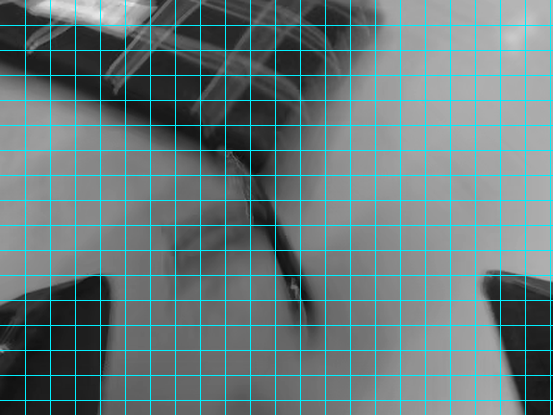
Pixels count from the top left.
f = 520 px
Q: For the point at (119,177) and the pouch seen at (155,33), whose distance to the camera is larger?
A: pouch seen at (155,33)
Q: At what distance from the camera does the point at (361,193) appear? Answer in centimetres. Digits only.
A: 18.8
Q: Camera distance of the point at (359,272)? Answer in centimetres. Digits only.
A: 16.8
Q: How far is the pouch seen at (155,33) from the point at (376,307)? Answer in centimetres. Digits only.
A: 14.9
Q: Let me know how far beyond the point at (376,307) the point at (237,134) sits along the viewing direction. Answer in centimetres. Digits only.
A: 2.6
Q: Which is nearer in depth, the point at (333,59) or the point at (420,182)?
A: point at (420,182)
